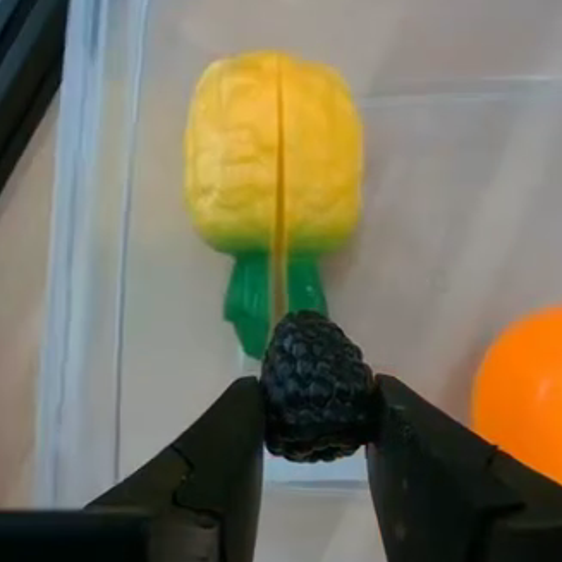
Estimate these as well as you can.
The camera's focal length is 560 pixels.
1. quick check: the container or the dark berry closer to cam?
the dark berry
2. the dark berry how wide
roughly 0.8 in
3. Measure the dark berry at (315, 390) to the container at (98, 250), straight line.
roughly 4.3 in
